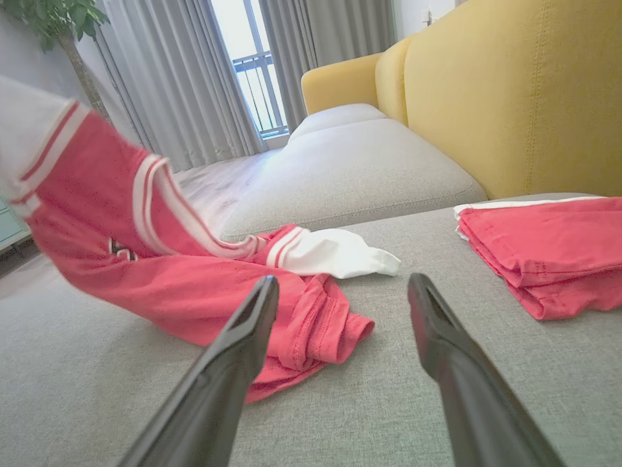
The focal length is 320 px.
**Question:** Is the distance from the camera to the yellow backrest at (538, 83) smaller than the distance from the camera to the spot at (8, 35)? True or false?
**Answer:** True

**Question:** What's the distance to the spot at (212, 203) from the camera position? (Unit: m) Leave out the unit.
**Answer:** 2.264

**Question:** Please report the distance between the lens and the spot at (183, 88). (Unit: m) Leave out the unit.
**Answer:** 3.638

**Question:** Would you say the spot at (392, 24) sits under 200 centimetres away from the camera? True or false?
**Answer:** False

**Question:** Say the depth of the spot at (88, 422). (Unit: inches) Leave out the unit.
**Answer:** 8.8

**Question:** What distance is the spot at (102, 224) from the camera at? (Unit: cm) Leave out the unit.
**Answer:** 28.7

